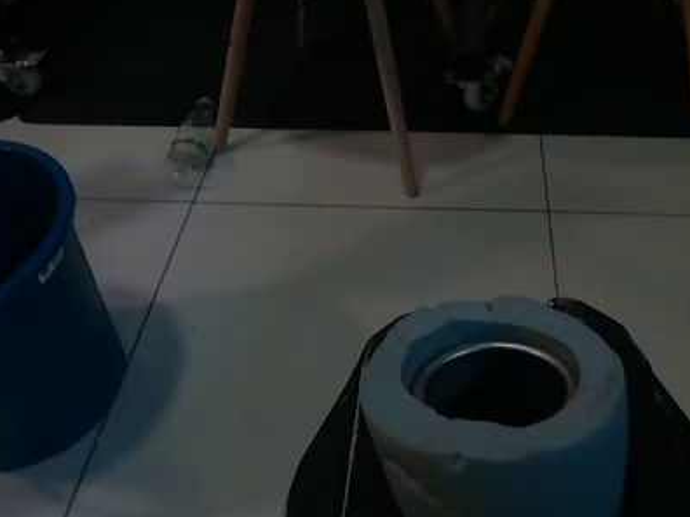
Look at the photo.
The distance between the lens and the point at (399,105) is 107.7 centimetres.
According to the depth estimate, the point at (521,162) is 117.6 centimetres from the camera.
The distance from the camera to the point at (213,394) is 94.9 centimetres.
